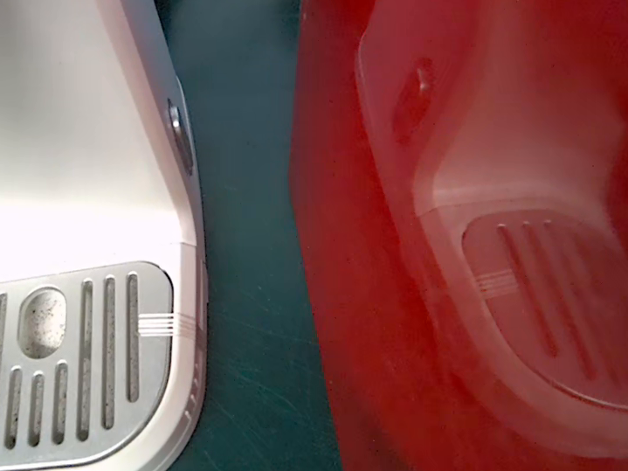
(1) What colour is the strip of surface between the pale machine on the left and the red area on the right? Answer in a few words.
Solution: Dark bluish green
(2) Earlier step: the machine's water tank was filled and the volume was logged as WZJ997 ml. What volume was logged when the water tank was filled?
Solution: The logged volume was WZJ997 ml.
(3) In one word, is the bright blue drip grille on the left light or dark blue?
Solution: Grey
(4) distance from point [120, 149] to the drip grille at [44, 367]? Measure in centimeters. Answer in a sentence.
Solution: As the crow flies, point [120, 149] to the drip grille at [44, 367] is 8.1cm.
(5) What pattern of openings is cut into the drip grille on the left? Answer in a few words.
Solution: Parallel slots and an oval
